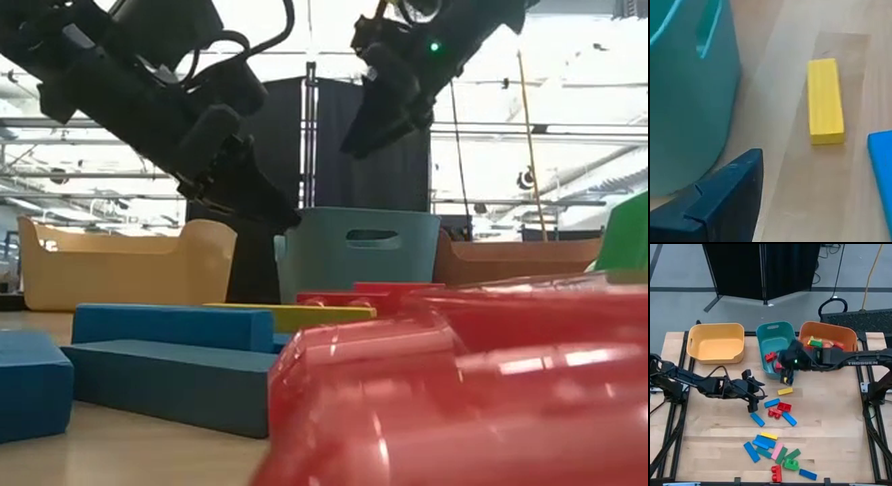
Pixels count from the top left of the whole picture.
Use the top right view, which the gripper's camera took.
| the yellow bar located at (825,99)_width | 2.4 centimeters |
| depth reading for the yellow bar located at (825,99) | 22.0 centimeters |
